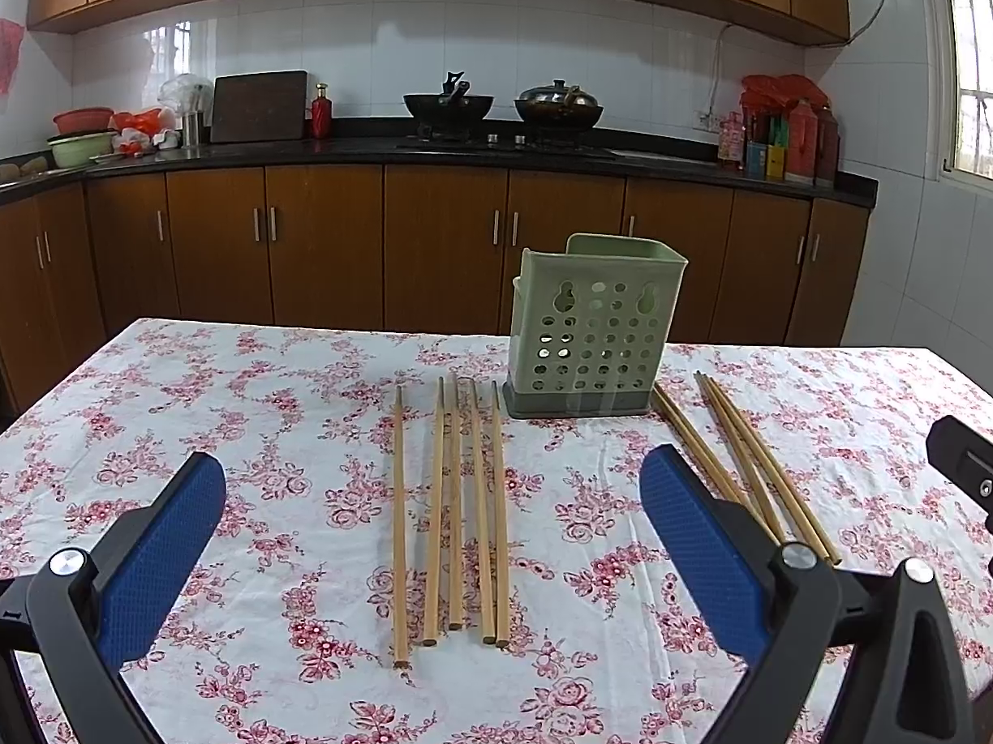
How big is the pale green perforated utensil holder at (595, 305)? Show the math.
Real size: about 15.5 cm
Edge pixels: (587, 416), (603, 235)
Size in the image = sqrt((603 - 587)^2 + (416 - 235)^2) = 182 px
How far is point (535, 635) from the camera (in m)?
0.212
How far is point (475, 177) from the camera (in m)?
1.473
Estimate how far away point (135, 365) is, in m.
0.446
